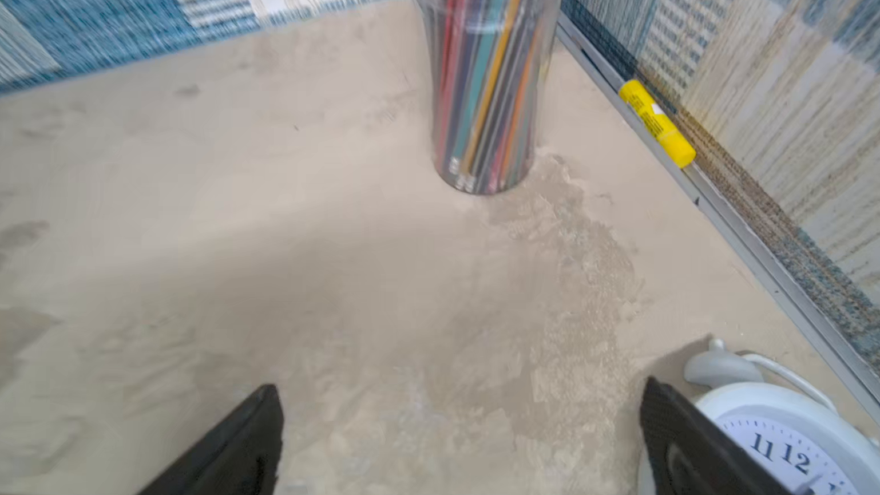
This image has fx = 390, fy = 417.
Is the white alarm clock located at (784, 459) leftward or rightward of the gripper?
right
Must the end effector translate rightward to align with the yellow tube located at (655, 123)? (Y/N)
Y
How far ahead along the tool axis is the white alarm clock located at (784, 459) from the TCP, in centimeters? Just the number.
4.9
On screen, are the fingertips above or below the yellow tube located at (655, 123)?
below
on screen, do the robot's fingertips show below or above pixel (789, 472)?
above
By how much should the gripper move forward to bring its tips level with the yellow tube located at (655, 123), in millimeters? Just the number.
294
